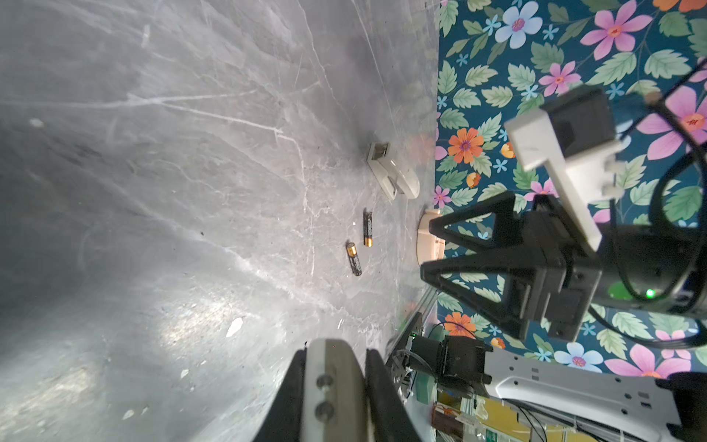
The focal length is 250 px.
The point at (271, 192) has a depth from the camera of 19.4cm.
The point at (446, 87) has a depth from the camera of 68.3cm.
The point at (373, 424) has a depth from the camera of 6.9cm.
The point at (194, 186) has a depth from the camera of 14.5cm.
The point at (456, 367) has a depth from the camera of 41.8cm.
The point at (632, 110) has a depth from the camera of 50.4cm.
